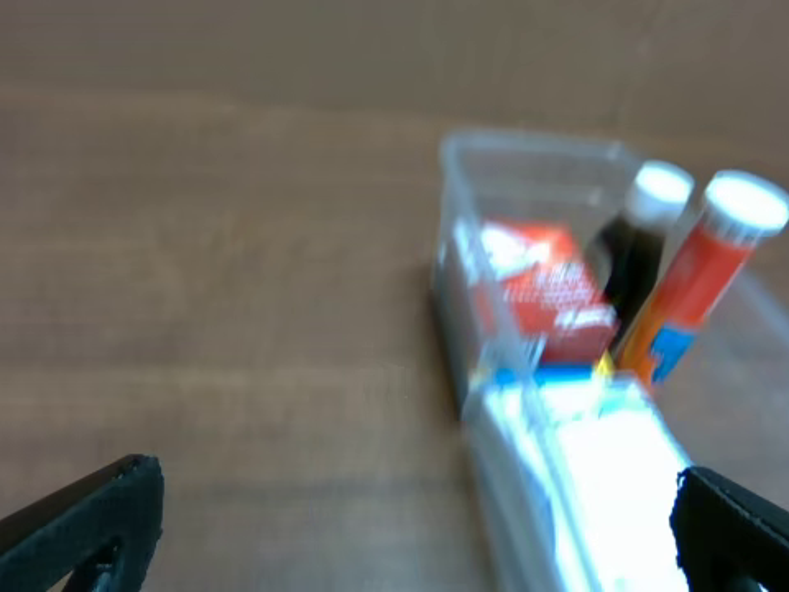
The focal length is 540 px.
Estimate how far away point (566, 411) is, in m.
0.249
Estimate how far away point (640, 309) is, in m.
0.300
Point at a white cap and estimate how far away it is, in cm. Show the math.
Position in the image: (664, 183)
Opposite edges: (632, 183), (682, 208)
Apparent span = √((682 − 632)² + (208 − 183)²) = 56 px
True span ≈ 2.9 cm
Depth = focal length × true span ÷ apparent span = 540 × 2.9 ÷ 56 = 28.0 cm
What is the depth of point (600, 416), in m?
0.249
